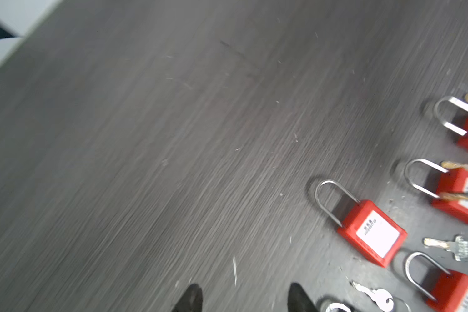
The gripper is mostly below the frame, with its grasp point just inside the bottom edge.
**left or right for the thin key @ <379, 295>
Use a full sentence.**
In this image, the thin key @ <379, 295> sits on the gripper's right.

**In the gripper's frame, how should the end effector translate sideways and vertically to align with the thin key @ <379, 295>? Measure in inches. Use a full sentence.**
Aligning the claw with the thin key @ <379, 295> in the end effector's frame takes 5.2in right and 3.8in down.

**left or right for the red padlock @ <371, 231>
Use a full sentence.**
In this image, the red padlock @ <371, 231> sits on the gripper's right.

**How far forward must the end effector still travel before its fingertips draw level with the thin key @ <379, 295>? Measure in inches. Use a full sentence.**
In the pointing direction, the distance still to close between the jaws and the thin key @ <379, 295> is 2.7in.

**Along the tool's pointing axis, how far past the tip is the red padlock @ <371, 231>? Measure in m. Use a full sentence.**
The forward offset of the red padlock @ <371, 231> from the gripper's fingertips along the approach axis is 0.088m.

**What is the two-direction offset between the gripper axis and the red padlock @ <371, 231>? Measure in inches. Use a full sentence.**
The alignment correction needed for the red padlock @ <371, 231> in the gripper's frame is 4.7in right and 1.6in down.

